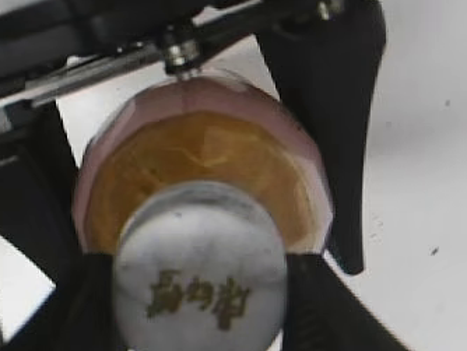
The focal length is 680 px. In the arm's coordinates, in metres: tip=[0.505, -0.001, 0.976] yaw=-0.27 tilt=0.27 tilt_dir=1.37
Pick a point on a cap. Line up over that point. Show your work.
Cap: pixel (197, 298)
Where the gripper would land: (200, 306)
Gap right in the image ≈ 0.000 m
Gap up in the image ≈ 0.005 m
Image right, in the arm's axes = (cos(yaw), sin(yaw)) = (cos(-0.27), sin(-0.27)) = (0.964, -0.267)
Image up, in the arm's axes = (-sin(yaw), cos(yaw)) = (0.267, 0.964)
Move = gap right × image right + gap up × image up = 0.000 × (0.964, -0.267) + 0.005 × (0.267, 0.964) = (0.001, 0.005) m
Target = tip + move = (0.505, -0.001) + (0.001, 0.005) = (0.506, 0.004) m
Length of the move = √(0.001² + 0.005²) = 0.005 m
Lined up already (within 0.02 m)? 0.005 < 0.02, so yes
